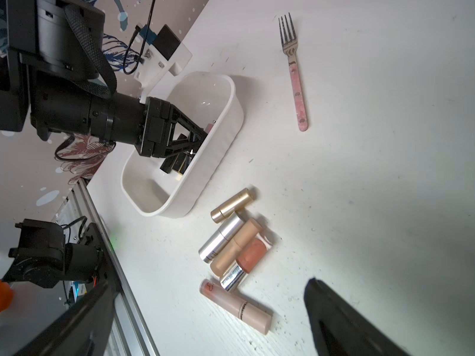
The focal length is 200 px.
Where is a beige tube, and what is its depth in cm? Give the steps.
Position in the image: (252, 315)
Edge pixels: (200, 285), (270, 326)
Size in the image = sqrt((270 - 200)^2 + (326 - 285)^2) = 81 px
Real size: about 9.0 cm
Distance from the camera = focal length * real size / size in the image = 200 * 9.0 / 81 = 22.2 cm
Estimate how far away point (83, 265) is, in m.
0.375
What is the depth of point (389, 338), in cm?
16.9
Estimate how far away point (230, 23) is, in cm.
48.8
